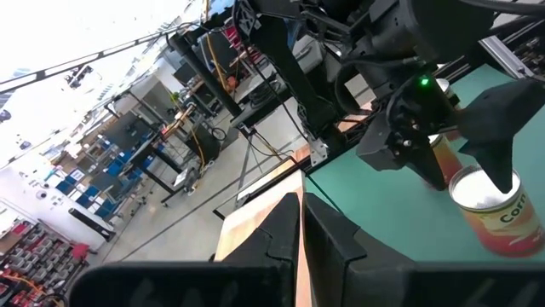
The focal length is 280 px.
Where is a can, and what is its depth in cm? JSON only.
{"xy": [500, 216], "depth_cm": 29.1}
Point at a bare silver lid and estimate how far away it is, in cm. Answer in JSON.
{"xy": [475, 193], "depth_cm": 30.8}
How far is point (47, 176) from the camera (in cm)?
483.2
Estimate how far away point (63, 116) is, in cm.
463.8
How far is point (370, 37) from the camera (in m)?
0.256
